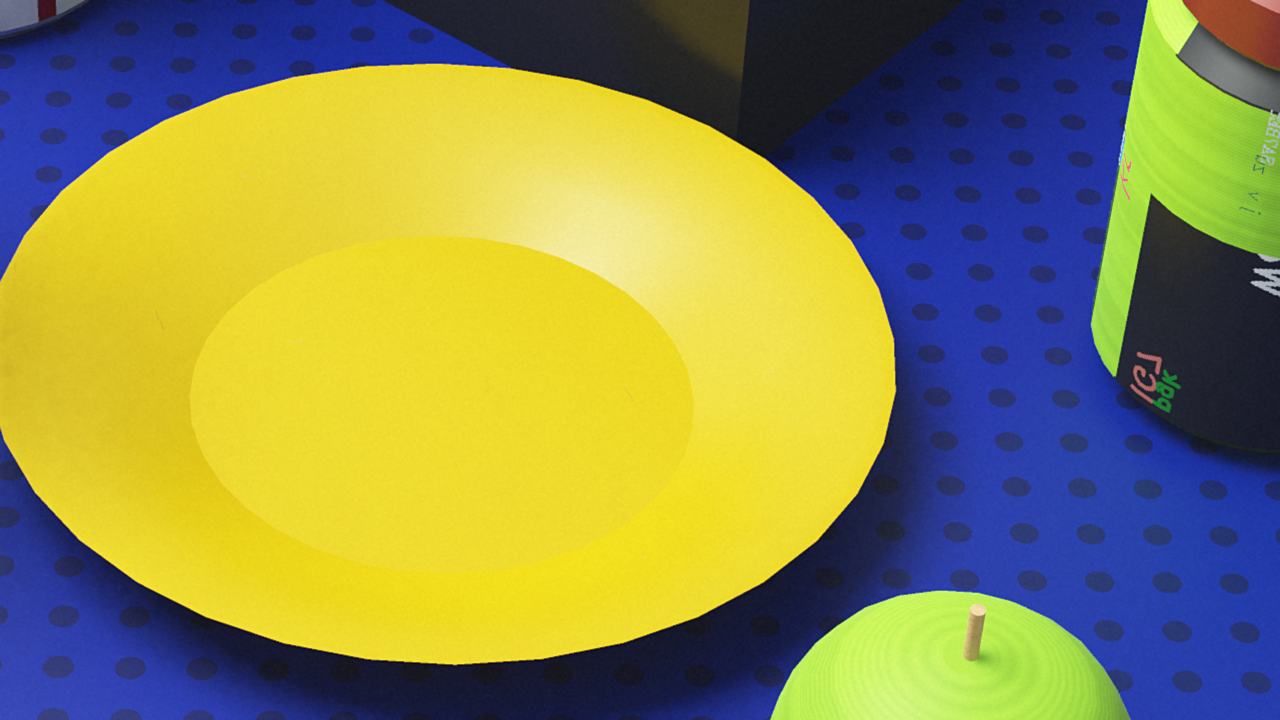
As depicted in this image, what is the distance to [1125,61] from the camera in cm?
79.8

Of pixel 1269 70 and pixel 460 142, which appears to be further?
pixel 460 142

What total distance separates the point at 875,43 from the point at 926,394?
101 mm

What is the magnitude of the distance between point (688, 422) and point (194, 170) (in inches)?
4.38

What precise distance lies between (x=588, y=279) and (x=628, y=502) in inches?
2.47

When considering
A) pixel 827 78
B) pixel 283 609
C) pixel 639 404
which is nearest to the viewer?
pixel 283 609

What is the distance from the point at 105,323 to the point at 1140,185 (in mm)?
193

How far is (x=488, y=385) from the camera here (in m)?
0.70

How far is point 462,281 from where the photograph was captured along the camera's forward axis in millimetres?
725

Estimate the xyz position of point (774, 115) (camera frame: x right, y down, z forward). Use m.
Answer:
(0.027, -0.050, 0.761)

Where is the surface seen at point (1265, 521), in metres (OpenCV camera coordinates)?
(0.116, 0.030, 0.693)

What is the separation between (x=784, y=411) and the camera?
69.0cm

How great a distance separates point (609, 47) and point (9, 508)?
0.16m

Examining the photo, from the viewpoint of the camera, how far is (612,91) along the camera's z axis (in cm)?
74.9

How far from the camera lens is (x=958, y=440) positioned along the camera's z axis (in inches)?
27.74

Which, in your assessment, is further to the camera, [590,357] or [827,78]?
[827,78]

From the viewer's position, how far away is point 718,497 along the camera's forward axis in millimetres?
675

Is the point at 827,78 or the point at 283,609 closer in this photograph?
the point at 283,609

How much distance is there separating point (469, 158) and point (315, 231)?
35mm

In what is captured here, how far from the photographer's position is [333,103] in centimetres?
74.3

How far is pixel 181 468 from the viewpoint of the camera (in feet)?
2.22

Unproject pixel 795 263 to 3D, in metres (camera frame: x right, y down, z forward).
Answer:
(0.030, -0.018, 0.717)

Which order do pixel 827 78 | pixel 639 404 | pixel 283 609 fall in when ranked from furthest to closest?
pixel 827 78, pixel 639 404, pixel 283 609
